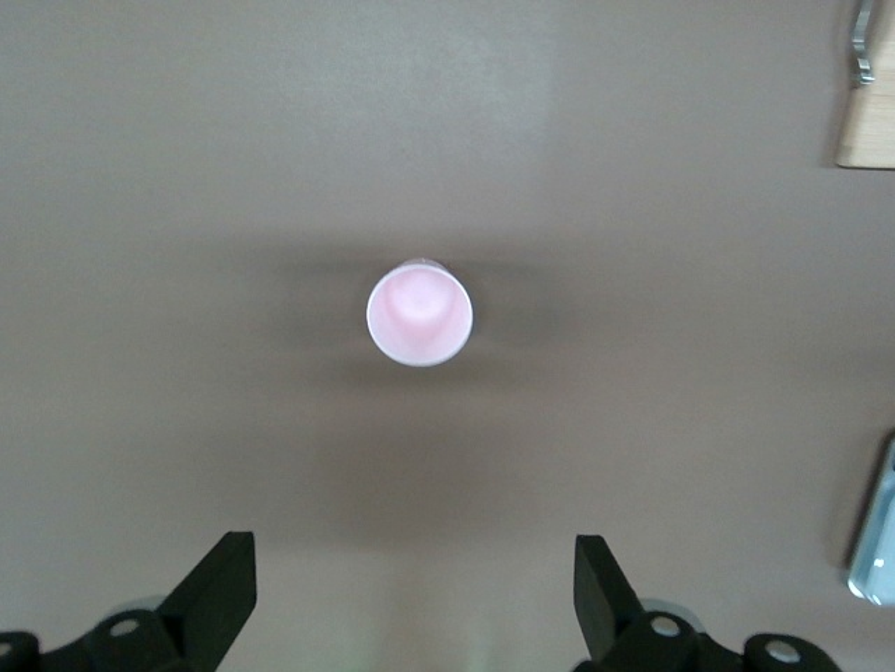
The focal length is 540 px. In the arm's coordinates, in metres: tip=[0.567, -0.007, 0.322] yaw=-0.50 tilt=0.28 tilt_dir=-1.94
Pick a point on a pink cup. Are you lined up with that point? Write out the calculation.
Pink cup: at (417, 307)
Spot straight below the gripper: (424, 290)
Error right in the image ≈ -0.006 m
Error up in the image ≈ -0.015 m
Image right, in the arm's axes = (cos(yaw), sin(yaw)) = (cos(-0.50), sin(-0.50)) = (0.878, -0.479)
Image up, in the arm's axes = (-sin(yaw), cos(yaw)) = (0.479, 0.878)
Move = error right × image right + error up × image up = -0.006 × (0.878, -0.479) + (-0.015) × (0.479, 0.878) = (-0.012, -0.010) m
Target = tip + move = (0.567, -0.007) + (-0.012, -0.010) = (0.555, -0.017) m
Length of the move = √((-0.012)² + (-0.010)²) = 0.016 m
Lined up (within 0.02 m)? 0.016 < 0.02, so yes
